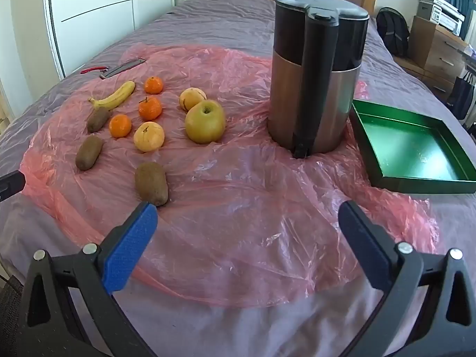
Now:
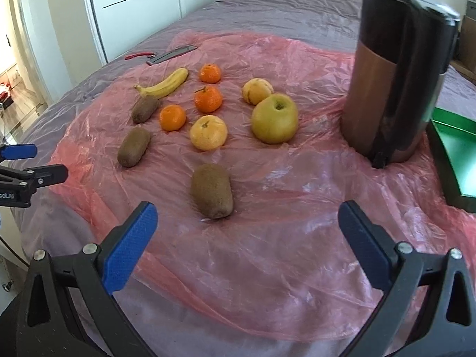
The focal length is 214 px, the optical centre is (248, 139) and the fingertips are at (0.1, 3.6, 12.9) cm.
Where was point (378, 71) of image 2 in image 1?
[290, 73]
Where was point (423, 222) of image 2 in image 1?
[343, 202]
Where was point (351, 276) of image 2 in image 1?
[269, 249]
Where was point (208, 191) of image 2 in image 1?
[147, 184]
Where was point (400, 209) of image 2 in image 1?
[318, 191]
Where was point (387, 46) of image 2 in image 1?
[294, 51]
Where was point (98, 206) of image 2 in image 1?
[62, 203]
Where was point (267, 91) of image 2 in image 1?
[200, 98]
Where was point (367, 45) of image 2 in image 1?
[278, 52]
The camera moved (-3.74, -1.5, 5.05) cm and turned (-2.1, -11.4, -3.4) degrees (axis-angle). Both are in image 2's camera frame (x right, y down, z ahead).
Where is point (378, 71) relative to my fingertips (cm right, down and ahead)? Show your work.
Same point in image 1: (290, 73)
Lens distortion: too large to triangulate
Depth by eye: about 20.4 cm
Right of the camera: about 15.0 cm
Down from the camera: about -7.9 cm
Offset = (right, down, depth) - fingertips = (15.0, -7.9, 20.4) - (0.1, 3.6, 12.9) = (14.9, -11.5, 7.5) cm
Between the fingers? no
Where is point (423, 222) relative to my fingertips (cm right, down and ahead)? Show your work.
Same point in image 1: (343, 202)
Lens distortion: too large to triangulate
Depth by eye: about 16.8 cm
Right of the camera: about 20.0 cm
Down from the camera: about 9.4 cm
Offset = (right, down, depth) - fingertips = (20.0, 9.4, 16.8) - (0.1, 3.6, 12.9) = (19.9, 5.8, 3.9) cm
Between the fingers? no
